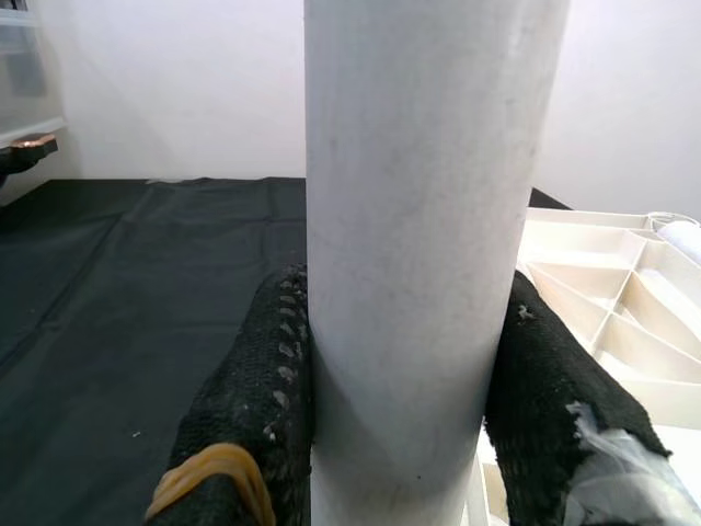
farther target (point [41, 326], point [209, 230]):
point [209, 230]
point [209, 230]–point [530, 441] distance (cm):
47.7
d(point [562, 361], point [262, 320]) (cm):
4.5
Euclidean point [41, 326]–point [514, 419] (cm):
39.3
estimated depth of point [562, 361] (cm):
6.2
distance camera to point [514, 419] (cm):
6.7
